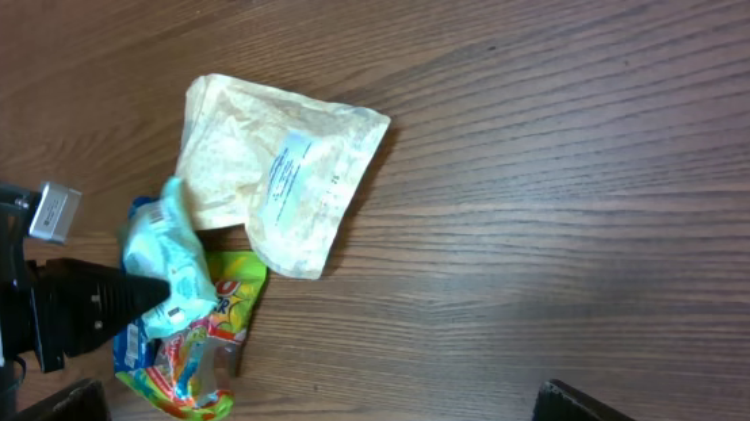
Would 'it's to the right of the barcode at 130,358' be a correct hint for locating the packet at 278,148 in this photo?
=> Yes
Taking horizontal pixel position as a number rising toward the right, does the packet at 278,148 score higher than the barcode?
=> Yes
